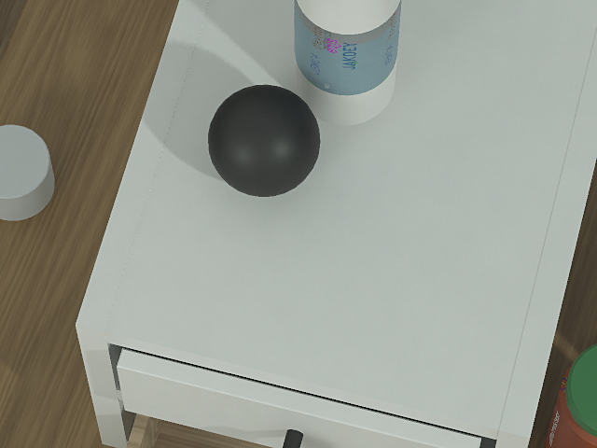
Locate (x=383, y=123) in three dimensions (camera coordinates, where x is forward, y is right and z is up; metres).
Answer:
(1.477, 0.051, 0.059)

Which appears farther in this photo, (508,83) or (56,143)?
(56,143)

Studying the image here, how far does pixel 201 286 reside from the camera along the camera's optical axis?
1436mm

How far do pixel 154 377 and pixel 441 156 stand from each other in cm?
21.3

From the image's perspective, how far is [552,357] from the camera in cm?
164.7

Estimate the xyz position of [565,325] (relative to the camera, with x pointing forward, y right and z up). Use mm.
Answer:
(1656, 178, -67)

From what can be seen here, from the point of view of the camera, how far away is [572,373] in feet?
4.94

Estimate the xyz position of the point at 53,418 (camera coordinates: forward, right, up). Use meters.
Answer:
(1.630, -0.160, -0.127)

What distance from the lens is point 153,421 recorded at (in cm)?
156.7

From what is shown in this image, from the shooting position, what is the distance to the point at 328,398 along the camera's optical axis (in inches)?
56.87

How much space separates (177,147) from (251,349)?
0.13 meters

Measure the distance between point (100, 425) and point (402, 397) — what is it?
25.8 centimetres

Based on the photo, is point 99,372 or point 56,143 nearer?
point 99,372

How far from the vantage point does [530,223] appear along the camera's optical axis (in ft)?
4.76

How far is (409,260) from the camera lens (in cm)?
144.2

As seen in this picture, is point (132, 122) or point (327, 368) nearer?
point (327, 368)

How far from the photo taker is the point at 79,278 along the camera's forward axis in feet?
5.48

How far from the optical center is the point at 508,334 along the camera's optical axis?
1.42 metres

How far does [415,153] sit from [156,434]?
268 millimetres

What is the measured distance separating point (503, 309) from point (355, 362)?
0.09 meters

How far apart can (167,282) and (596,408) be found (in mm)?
272
